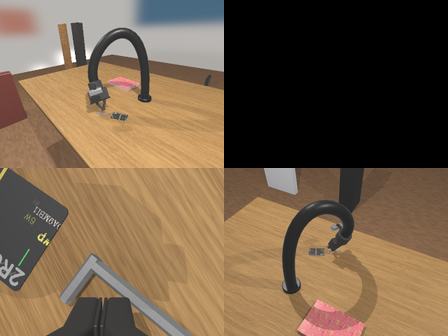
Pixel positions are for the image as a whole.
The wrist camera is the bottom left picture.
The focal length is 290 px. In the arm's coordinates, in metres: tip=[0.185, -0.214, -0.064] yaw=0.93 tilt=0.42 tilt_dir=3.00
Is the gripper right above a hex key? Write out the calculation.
Hex key: at (136, 301)
Spot straight below the gripper: (116, 308)
Offset right in the image ≈ 0.011 m
Offset up in the image ≈ 0.005 m
Image right, in the arm's axes = (cos(yaw), sin(yaw)) = (cos(0.93), sin(0.93)) = (0.598, 0.802)
Image up, in the arm's axes = (-sin(yaw), cos(yaw)) = (-0.802, 0.598)
Move = offset right × image right + offset up × image up = 0.011 × (0.598, 0.802) + 0.005 × (-0.802, 0.598) = (0.003, 0.012) m
Target = tip + move = (0.185, -0.214) + (0.003, 0.012) = (0.188, -0.202) m
Distance to move = √(0.003² + 0.012²) = 0.012 m
Lined up (within 0.02 m)? 0.012 < 0.02, so yes
